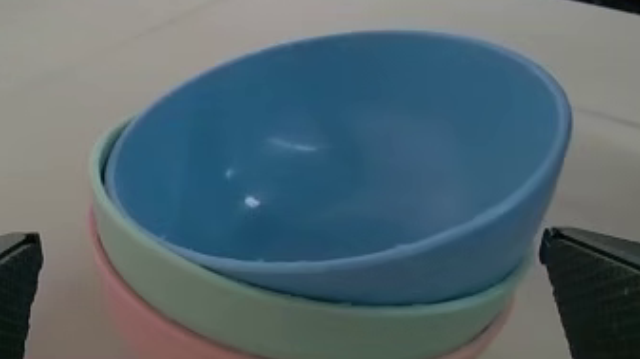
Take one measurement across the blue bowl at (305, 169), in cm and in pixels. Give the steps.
Real size ≈ 12.4 cm
Edges: (107, 169), (559, 169)
Size in the image = 559 − 107 = 452 px
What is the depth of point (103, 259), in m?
0.210
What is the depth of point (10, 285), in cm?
8.9
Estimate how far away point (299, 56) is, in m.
0.269
